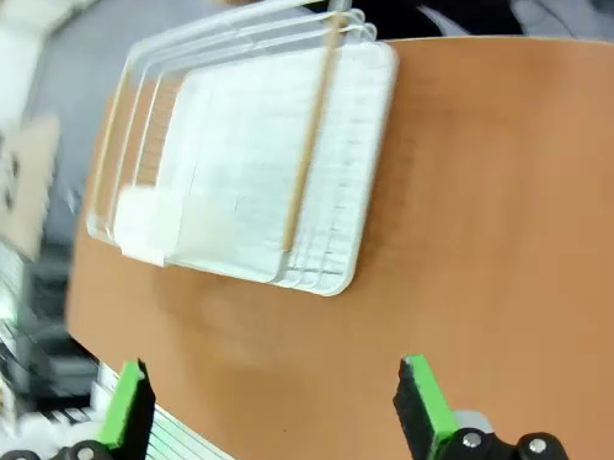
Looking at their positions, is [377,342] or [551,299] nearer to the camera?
[551,299]

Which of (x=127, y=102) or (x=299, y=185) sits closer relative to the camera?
(x=299, y=185)

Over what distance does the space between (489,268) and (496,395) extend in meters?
0.127

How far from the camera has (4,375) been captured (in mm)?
1621

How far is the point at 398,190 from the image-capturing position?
497 mm

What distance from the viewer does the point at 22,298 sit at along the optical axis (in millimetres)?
1615

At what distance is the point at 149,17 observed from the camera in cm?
265.5

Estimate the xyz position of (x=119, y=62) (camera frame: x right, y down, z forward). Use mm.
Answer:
(-1286, -1199, 2773)

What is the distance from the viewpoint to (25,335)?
5.345ft

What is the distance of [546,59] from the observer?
16.08 inches

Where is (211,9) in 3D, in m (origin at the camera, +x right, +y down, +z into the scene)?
(-0.517, -1.243, 2.235)

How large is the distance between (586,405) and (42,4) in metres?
4.714

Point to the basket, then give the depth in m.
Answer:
(247, 169), 0.646 m

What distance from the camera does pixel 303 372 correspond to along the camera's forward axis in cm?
53.5

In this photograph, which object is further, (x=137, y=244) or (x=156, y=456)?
(x=156, y=456)

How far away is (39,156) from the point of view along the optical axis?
1.657 meters

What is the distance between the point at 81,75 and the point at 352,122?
136.92 inches

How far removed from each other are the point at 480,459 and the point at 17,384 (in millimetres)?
2130
